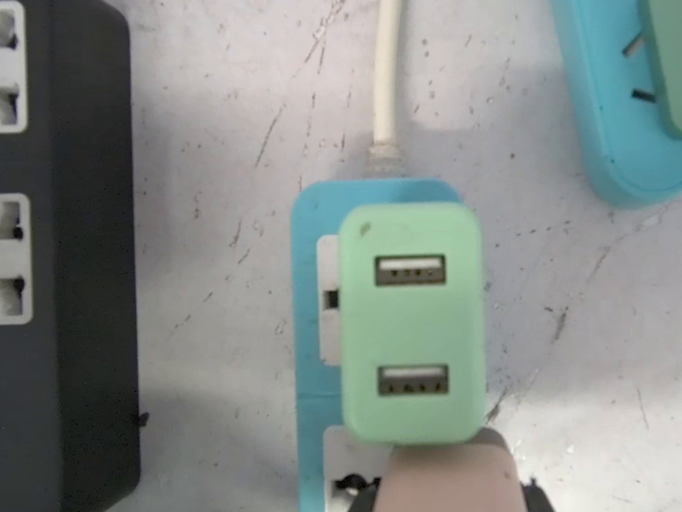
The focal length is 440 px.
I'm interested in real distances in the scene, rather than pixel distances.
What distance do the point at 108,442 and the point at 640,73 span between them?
19.0 cm

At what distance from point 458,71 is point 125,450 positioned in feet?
0.535

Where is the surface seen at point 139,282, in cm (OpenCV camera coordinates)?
(-6.6, 0.8, 17.4)

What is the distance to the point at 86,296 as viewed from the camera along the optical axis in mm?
155

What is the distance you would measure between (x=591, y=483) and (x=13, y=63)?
0.213 metres

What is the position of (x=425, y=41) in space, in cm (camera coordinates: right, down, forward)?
(3.0, -6.9, 15.1)

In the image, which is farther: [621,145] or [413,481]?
[621,145]

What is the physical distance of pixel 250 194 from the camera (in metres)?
0.165

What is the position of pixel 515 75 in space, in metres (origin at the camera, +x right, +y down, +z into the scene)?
(0.060, -0.058, 0.144)

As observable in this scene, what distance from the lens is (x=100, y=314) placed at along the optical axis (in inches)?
6.29

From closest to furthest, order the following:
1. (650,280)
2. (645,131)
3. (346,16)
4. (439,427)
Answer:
(439,427), (645,131), (650,280), (346,16)

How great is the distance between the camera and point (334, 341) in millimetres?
128

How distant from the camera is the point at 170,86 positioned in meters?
0.171

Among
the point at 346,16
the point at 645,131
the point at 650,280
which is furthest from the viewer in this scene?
the point at 346,16

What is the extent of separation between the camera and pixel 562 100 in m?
0.140

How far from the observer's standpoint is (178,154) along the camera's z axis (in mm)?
171

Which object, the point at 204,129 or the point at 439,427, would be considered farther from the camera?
the point at 204,129

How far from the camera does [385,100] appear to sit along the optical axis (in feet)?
0.498

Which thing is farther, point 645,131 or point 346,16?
point 346,16

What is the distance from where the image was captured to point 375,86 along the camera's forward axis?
0.153 meters

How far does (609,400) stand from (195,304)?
0.146 m

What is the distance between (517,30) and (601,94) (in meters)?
0.046

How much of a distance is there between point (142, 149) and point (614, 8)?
15.6 cm
